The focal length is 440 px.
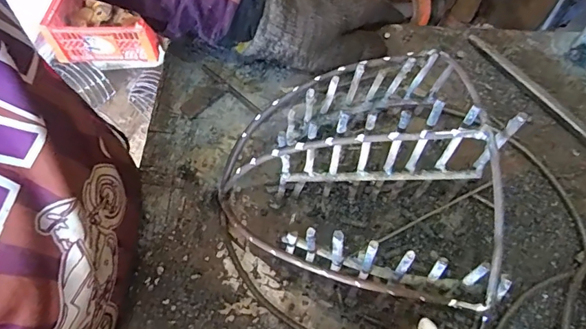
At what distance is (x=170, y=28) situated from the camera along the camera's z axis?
0.367 m

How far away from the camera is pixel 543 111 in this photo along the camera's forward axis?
40.9 centimetres

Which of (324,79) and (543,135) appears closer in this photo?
(324,79)

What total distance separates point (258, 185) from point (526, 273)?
0.741ft

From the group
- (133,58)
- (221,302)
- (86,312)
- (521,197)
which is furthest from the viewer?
(133,58)

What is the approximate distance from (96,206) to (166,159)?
4.47 inches

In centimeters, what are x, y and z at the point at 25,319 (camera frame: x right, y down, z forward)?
(-13.4, 7.8, 22.3)

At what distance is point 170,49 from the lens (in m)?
0.422

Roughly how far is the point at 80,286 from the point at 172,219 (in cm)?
10.6

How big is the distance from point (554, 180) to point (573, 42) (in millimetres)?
172

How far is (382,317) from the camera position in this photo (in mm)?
325

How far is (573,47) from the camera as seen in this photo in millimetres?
445

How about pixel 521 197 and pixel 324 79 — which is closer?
pixel 324 79

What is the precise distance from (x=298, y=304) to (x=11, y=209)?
0.652 ft

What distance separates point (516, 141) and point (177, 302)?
1.052 ft

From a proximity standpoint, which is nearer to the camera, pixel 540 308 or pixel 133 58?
pixel 540 308

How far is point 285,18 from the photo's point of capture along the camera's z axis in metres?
0.382

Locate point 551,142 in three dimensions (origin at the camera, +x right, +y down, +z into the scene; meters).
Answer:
(0.238, -0.020, 0.398)

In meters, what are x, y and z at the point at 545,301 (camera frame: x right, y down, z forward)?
(0.193, 0.105, 0.330)

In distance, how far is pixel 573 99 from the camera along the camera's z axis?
0.418m

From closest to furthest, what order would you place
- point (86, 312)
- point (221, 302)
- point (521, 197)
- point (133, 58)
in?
point (86, 312)
point (221, 302)
point (521, 197)
point (133, 58)

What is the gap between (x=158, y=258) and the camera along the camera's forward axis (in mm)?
335

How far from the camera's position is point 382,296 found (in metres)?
0.328
